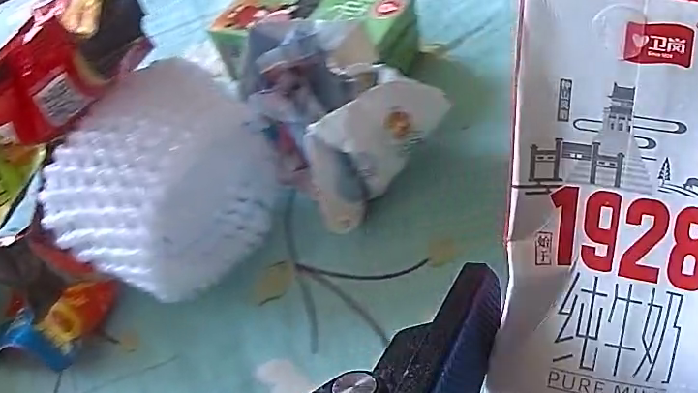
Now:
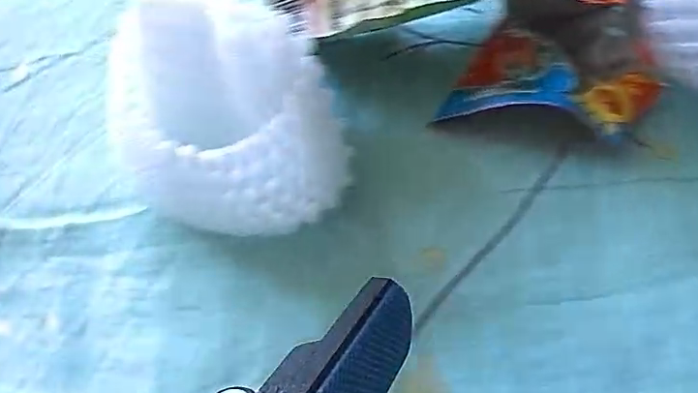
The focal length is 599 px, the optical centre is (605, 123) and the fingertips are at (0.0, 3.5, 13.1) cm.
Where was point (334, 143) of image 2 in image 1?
out of view
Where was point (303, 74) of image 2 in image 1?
out of view
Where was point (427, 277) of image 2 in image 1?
out of view
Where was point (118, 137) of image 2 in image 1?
out of view
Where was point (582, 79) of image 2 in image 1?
[38, 306]
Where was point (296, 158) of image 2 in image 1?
out of view
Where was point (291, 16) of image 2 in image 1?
out of view
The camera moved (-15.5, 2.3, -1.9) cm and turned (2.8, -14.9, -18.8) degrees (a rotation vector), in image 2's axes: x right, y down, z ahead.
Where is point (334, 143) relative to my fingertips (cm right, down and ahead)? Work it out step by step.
Match in image 1: out of view, so can't triangulate
Estimated depth: about 14.9 cm
Right of the camera: about -7.3 cm
Down from the camera: about 0.5 cm
Offset = (right, down, depth) - fingertips = (-7.3, 0.5, 14.9) - (0.0, 3.5, 13.1) = (-7.3, -3.0, 1.8) cm
Is that point where the fingertips would close? no
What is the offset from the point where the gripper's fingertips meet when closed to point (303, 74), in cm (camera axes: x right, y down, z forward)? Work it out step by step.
Match in image 1: out of view, so can't triangulate
Estimated depth: about 13.8 cm
Right of the camera: about -7.7 cm
Down from the camera: about -1.3 cm
Offset = (right, down, depth) - fingertips = (-7.7, -1.3, 13.8) - (0.0, 3.5, 13.1) = (-7.7, -4.8, 0.7) cm
Is that point where the fingertips would close? no
